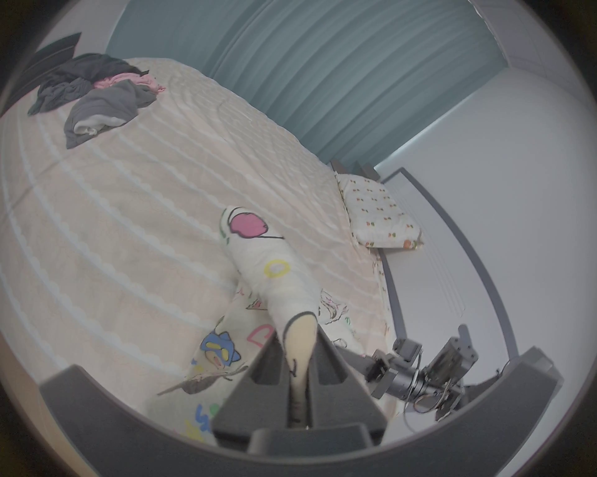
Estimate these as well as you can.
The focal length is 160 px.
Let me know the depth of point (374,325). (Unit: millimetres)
The depth is 479 mm.
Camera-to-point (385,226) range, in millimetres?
Somewhere near 748 mm.
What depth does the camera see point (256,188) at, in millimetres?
Maybe 446 mm.
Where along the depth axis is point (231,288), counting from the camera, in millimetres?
That's 260 mm.
